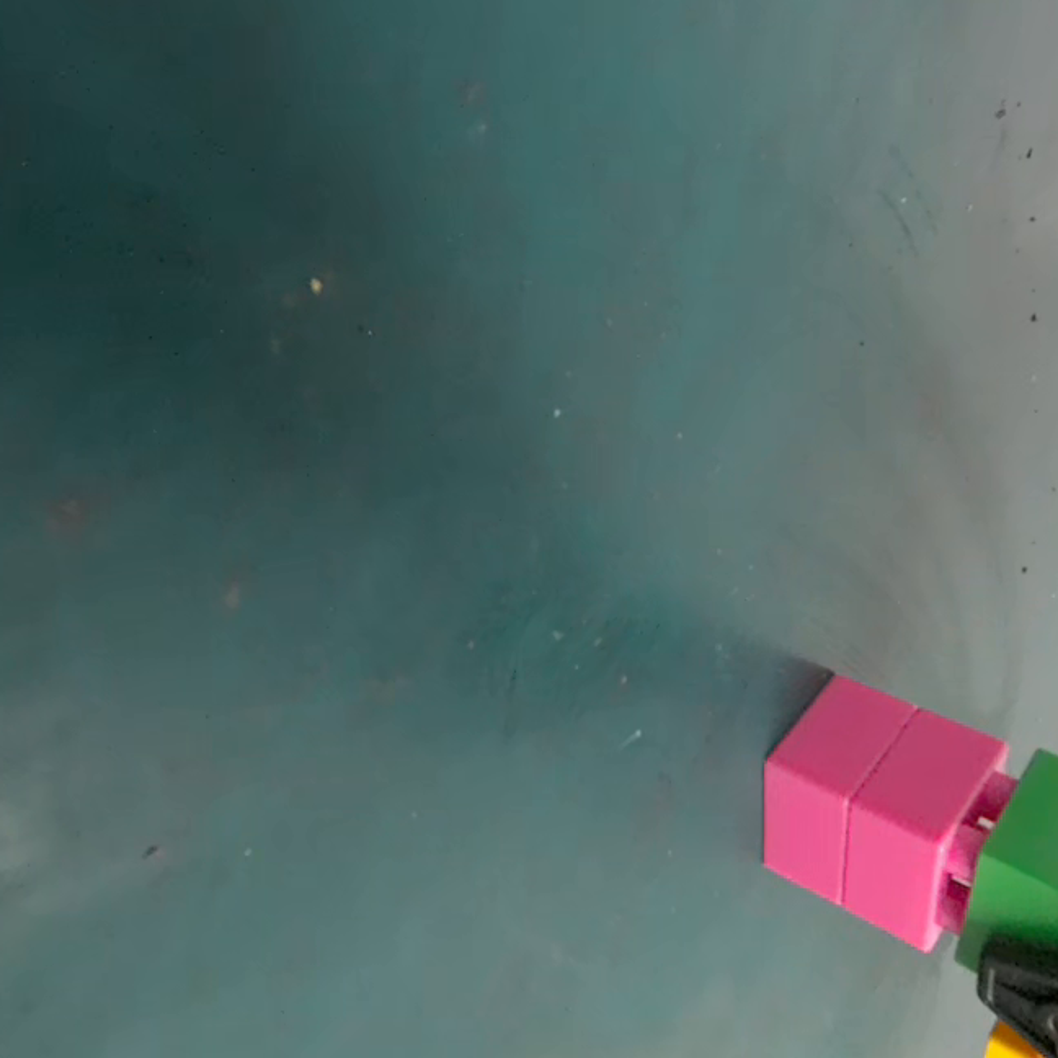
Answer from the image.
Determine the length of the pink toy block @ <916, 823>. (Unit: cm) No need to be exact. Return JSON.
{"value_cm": 4}

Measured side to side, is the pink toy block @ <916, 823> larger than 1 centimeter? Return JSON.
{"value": true}

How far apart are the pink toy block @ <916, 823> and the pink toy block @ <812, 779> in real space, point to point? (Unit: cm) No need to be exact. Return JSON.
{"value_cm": 2}

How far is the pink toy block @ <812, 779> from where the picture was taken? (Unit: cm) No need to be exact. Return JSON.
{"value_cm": 21}

